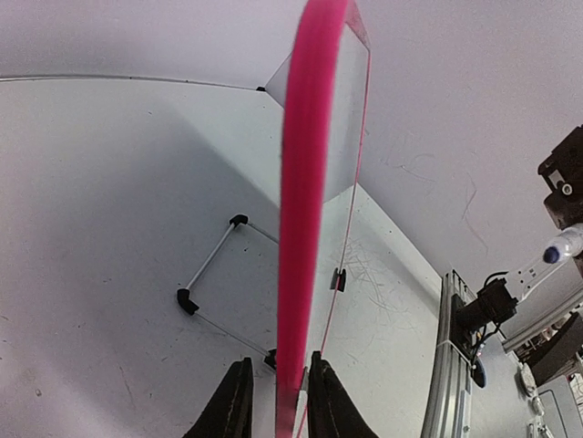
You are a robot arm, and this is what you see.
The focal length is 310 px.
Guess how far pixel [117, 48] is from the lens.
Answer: Somewhere near 0.419 m.
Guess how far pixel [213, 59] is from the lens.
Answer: Somewhere near 0.619 m.
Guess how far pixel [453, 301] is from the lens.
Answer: Somewhere near 0.625 m.
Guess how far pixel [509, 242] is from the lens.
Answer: Somewhere near 0.648 m.
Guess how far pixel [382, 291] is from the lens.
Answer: Somewhere near 0.493 m.
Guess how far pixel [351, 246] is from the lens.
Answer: Somewhere near 0.530 m.
